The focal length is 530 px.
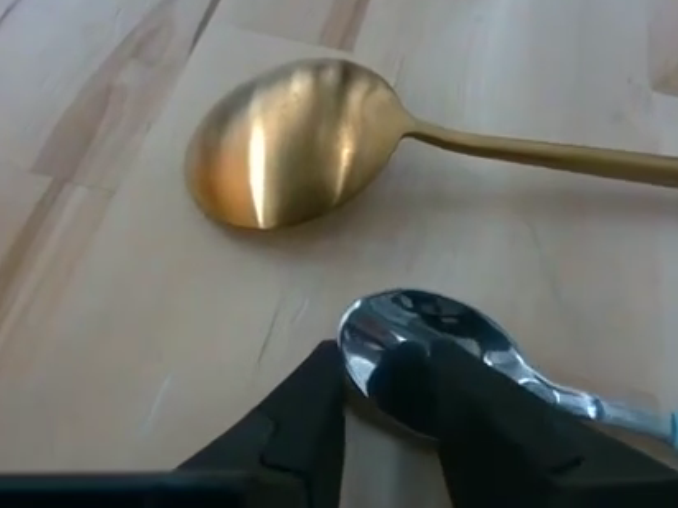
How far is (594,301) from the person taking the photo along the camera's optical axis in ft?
0.400

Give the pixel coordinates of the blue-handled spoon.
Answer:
(532, 387)

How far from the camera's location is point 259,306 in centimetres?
11.6

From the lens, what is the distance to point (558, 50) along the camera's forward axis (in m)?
0.162

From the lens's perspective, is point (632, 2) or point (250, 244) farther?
point (632, 2)

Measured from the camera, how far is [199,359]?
0.360 ft

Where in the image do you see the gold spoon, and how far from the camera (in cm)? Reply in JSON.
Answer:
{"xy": [301, 142], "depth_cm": 12.4}

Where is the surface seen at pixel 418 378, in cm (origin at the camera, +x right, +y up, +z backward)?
(1.5, -2.4, -9.9)

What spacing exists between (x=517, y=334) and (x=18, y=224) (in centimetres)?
11.5

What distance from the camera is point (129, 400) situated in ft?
0.344

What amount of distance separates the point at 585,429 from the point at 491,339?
0.039m

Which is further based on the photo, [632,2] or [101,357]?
[632,2]

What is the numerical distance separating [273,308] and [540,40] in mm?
118

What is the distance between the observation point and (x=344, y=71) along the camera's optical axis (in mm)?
131

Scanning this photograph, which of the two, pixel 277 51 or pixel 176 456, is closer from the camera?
pixel 176 456

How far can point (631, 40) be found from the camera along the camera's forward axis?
0.545 ft

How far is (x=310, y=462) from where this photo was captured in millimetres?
59

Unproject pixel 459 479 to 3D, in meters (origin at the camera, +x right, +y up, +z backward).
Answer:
(0.020, -0.037, -0.086)
